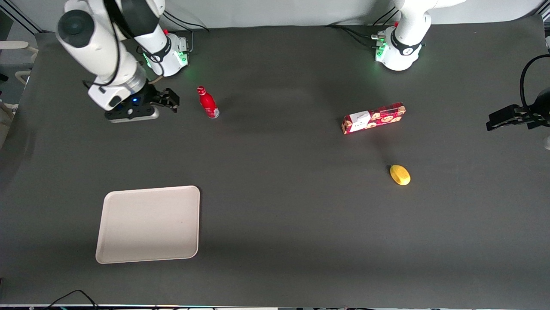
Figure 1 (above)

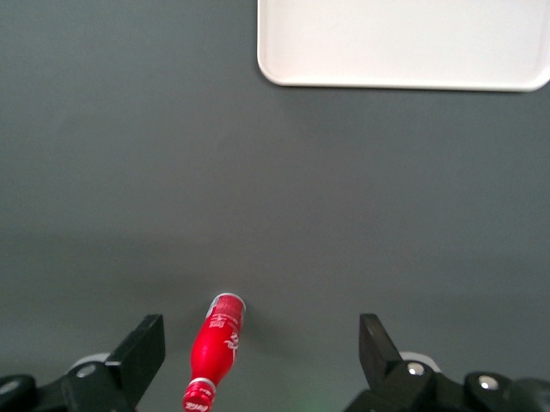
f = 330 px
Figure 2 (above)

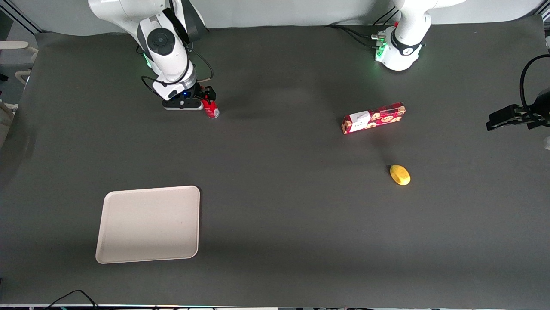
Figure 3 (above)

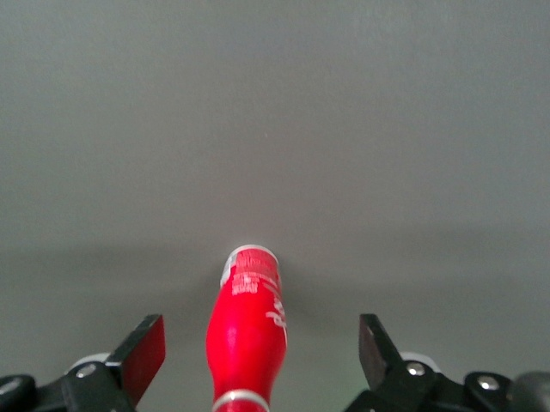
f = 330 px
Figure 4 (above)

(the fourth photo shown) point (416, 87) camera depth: 28.5 cm
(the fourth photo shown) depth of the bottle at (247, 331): 18.3 cm
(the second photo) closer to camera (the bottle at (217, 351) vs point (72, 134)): The bottle at (217, 351)
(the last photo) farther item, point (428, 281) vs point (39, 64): Point (428, 281)
